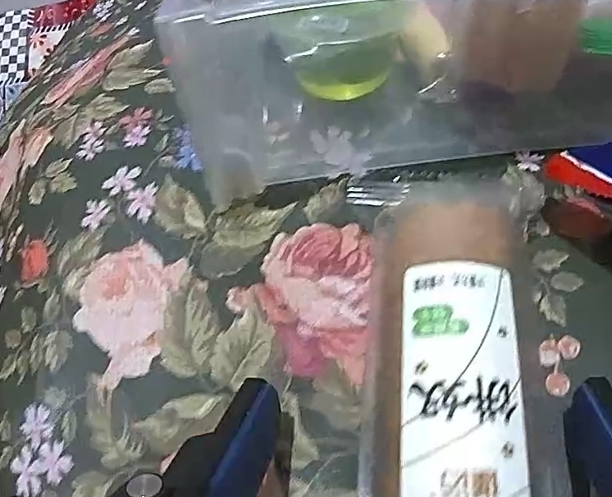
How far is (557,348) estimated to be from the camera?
0.126m

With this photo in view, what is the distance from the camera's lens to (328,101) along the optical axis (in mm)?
151

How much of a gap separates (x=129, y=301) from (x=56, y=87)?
0.194m

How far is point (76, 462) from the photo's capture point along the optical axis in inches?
5.19

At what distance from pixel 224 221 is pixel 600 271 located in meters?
0.129

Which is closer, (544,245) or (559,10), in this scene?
(559,10)

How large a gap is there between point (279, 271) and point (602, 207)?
10.6cm

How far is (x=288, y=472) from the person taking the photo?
0.408 ft

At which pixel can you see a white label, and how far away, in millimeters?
[461, 382], 96 millimeters

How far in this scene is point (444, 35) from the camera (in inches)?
5.25

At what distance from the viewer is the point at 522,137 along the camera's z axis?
0.172 meters

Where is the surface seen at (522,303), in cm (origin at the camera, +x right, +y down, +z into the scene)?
(6.1, 1.6, 13.4)

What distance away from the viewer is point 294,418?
0.439ft

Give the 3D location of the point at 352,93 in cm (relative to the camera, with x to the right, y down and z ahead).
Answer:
(1.3, -4.8, 15.0)

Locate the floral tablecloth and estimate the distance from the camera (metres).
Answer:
[116,300], 0.165 metres

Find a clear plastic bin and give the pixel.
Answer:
(346, 136)

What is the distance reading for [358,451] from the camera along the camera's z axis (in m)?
0.124

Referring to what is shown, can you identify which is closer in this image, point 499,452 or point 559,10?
point 499,452

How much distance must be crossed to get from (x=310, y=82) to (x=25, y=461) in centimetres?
14.6

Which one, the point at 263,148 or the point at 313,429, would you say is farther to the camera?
the point at 263,148
